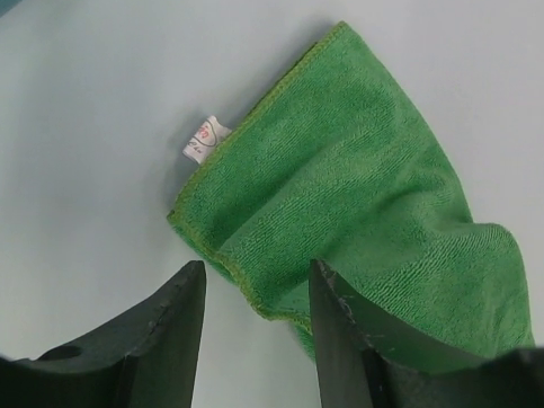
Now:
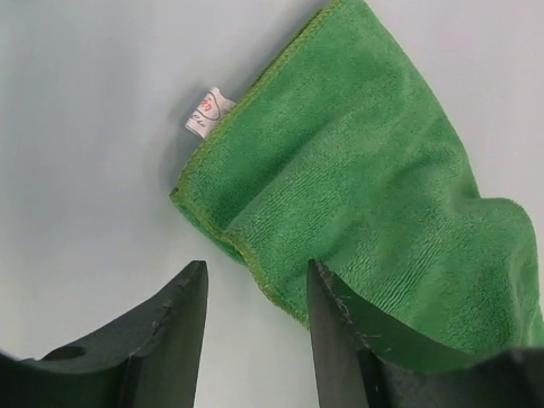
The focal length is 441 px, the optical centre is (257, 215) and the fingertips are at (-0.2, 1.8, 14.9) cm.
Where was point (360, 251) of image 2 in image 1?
[351, 272]
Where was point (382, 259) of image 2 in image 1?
[372, 279]
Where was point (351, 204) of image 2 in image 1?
[341, 228]
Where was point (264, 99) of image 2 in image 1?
[258, 127]
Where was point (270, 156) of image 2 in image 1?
[264, 181]
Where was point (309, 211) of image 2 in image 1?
[299, 234]
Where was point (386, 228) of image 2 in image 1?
[376, 250]
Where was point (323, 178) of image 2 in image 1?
[314, 203]
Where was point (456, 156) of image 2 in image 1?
[447, 182]
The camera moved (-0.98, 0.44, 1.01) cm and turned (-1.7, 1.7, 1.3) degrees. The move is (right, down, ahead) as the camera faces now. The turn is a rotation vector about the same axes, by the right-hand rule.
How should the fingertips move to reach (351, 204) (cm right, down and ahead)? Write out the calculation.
Same point in image 1: (341, 228)
Lens distortion: small
With the camera's turn undone = (341, 228) rotated by (1.7, -1.7, -1.3) degrees = (328, 213)
Disparity in x = 328 - 351 = -23 px
Pixels from centre = 328 - 257 = 71 px
Depth = (focal length * move right - pixels from centre * move ahead) / disparity = (441 * (-0.98) - 71 * 1.01) / (-23) = (-432.18 - 71.71) / (-23) = -503.89 / (-23) = 21.9 cm
Right of the camera = (x - centre x) * depth / focal length = (351 - 257) * 21.9 / 441 = 4.7 cm
Down from the camera = (y - centre y) * depth / focal length = (204 - 215) * 21.9 / 441 = -0.5 cm
Offset = (right, down, depth) - fingertips = (4.7, -0.5, 21.9) - (-0.2, 1.8, 14.9) = (4.9, -2.3, 7.0) cm
Between the fingers? no
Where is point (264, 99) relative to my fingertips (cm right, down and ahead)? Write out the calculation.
Same point in image 1: (258, 127)
Lens distortion: small
With the camera's turn undone = (258, 127) rotated by (1.7, -1.7, -1.3) degrees = (243, 113)
Disparity in x = 243 - 264 = -21 px
Pixels from centre = 243 - 257 = -14 px
Depth = (focal length * move right - pixels from centre * move ahead) / disparity = (441 * (-0.98) - (-14) * 1.01) / (-21) = (-432.18 - (-14.14)) / (-21) = -418.04 / (-21) = 19.9 cm
Right of the camera = (x - centre x) * depth / focal length = (264 - 257) * 19.9 / 441 = 0.3 cm
Down from the camera = (y - centre y) * depth / focal length = (99 - 215) * 19.9 / 441 = -5.2 cm
Offset = (right, down, depth) - fingertips = (0.3, -5.2, 19.9) - (-0.2, 1.8, 14.9) = (0.5, -7.0, 5.0) cm
Between the fingers? no
